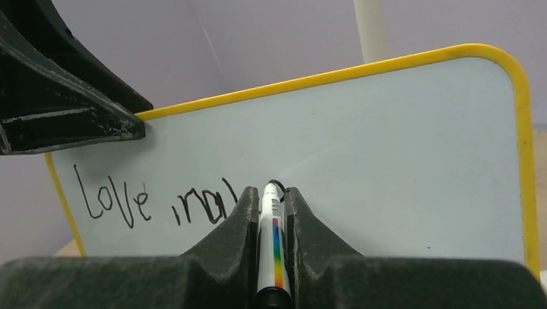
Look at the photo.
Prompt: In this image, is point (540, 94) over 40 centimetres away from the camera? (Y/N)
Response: Y

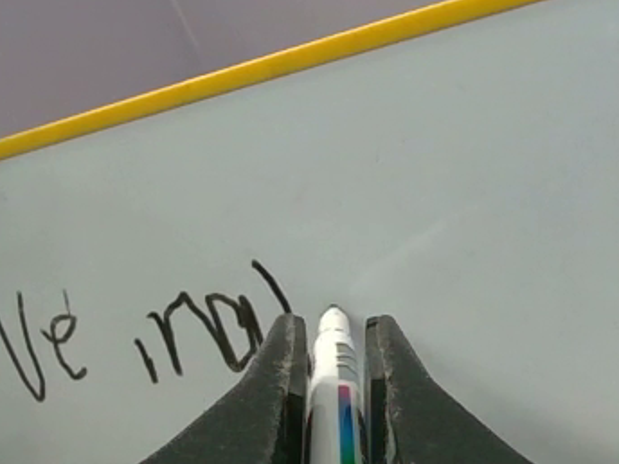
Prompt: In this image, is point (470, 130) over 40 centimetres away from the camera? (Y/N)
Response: N

